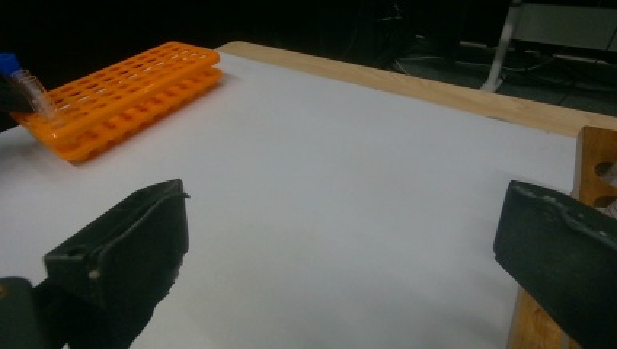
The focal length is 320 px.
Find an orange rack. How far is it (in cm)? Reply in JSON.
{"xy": [112, 102], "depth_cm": 37.4}
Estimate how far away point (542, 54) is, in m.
1.71
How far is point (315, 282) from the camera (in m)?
0.23
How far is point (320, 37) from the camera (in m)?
1.56
